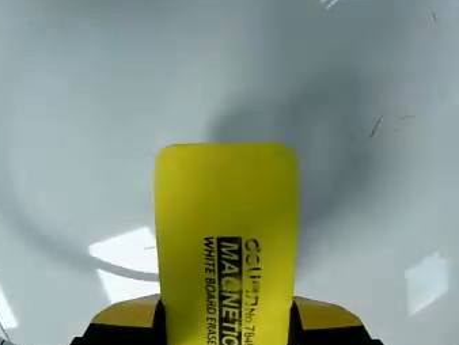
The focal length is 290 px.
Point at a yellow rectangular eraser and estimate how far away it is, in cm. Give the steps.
Position in the image: (224, 197)
Endpoints: (159, 273), (294, 273)
Size in the image = 294 - 159 = 135 px
Actual size ≈ 4.4 cm
Depth = focal length * actual size / size in the image = 290 * 4.4 / 135 = 9.5 cm
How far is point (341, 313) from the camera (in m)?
0.081
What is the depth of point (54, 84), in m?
0.161
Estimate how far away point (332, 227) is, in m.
0.172
